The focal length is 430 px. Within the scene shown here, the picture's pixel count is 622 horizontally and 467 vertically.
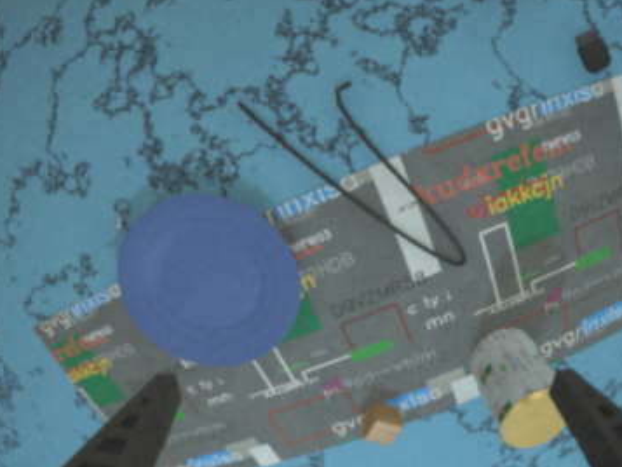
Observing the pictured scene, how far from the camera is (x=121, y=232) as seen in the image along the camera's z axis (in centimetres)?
38.6

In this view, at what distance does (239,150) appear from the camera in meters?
0.360

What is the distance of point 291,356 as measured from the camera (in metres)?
0.425

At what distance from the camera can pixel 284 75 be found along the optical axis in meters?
0.339

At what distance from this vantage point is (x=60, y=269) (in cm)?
40.0

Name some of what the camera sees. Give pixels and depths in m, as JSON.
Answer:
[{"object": "plug", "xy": [593, 51], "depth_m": 0.310}, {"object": "can", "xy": [516, 387], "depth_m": 0.327}, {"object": "cube", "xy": [382, 424], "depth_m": 0.414}, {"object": "plate", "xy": [208, 279], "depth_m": 0.394}]

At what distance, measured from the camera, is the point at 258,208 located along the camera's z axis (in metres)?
0.377

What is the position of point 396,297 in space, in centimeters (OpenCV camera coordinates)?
(8.1, 6.0, 40.0)

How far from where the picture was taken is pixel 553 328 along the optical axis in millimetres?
410

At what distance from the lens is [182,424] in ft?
1.517

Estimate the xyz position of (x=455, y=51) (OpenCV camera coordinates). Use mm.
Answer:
(119, -155, 327)
